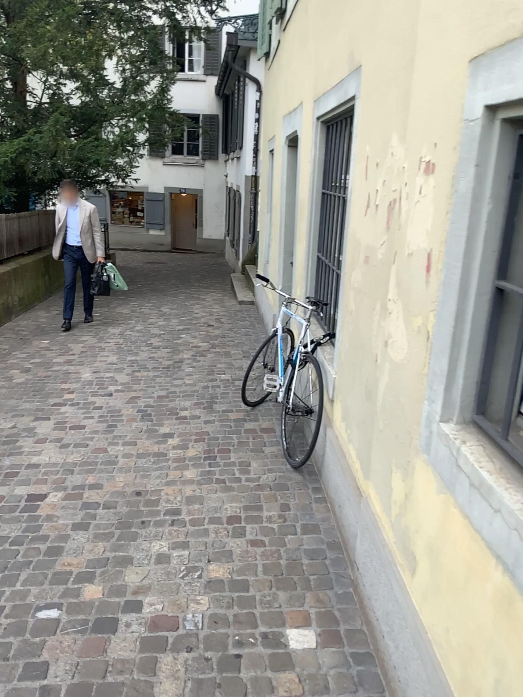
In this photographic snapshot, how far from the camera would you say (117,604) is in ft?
7.34

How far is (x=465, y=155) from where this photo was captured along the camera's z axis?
4.70ft

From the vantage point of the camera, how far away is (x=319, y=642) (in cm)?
206

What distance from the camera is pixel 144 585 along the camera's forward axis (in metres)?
2.35

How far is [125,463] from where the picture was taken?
3.44 meters

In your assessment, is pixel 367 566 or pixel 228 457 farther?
pixel 228 457

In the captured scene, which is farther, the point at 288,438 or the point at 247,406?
the point at 247,406

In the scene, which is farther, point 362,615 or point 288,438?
point 288,438

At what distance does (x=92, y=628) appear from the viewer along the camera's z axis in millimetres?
2104

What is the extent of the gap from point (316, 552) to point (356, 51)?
226 cm

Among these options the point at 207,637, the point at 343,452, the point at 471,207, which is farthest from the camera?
the point at 343,452

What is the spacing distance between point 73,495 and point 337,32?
9.35ft

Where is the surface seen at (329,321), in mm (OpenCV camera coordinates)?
(458, -130, 3838)

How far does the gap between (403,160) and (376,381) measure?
2.65 feet

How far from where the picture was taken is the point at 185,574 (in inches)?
95.3

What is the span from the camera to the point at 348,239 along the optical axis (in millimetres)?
2723

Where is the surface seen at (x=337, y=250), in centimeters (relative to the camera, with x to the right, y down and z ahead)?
(49, -58, 370)

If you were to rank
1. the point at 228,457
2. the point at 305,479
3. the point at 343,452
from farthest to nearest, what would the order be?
the point at 228,457, the point at 305,479, the point at 343,452

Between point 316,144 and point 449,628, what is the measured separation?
3.36 meters

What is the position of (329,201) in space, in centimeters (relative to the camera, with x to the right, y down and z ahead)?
(46, -93, 385)

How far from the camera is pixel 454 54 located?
1451 mm

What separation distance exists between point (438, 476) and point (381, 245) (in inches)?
36.8

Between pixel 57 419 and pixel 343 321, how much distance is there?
2.39 metres
